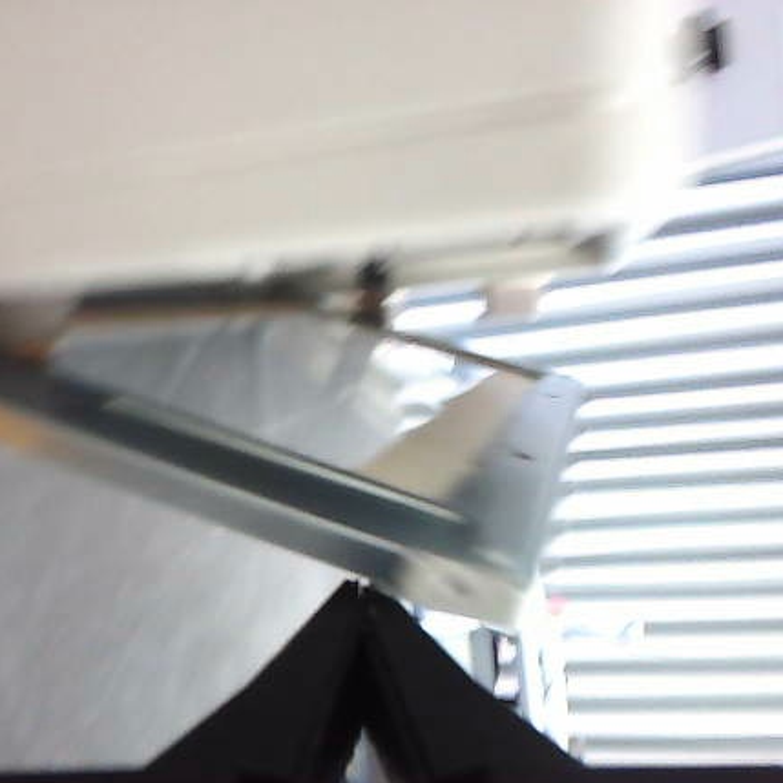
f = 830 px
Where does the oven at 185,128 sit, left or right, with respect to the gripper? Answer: left
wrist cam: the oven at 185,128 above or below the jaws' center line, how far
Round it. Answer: up by 0.07 m
